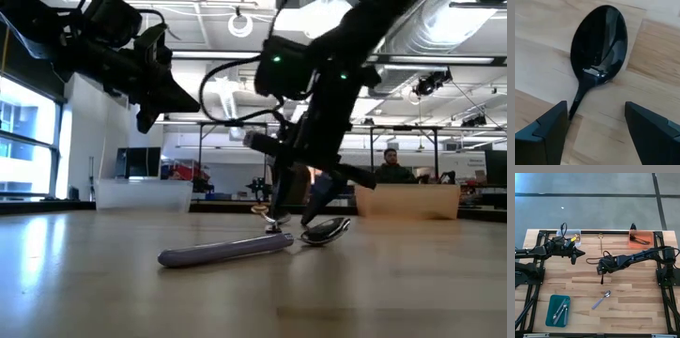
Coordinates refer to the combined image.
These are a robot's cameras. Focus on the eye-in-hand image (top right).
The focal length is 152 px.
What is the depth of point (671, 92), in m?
0.101
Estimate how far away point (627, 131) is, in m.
0.109
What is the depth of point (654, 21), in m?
0.100
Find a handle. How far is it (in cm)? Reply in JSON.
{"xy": [575, 102], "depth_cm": 11.6}
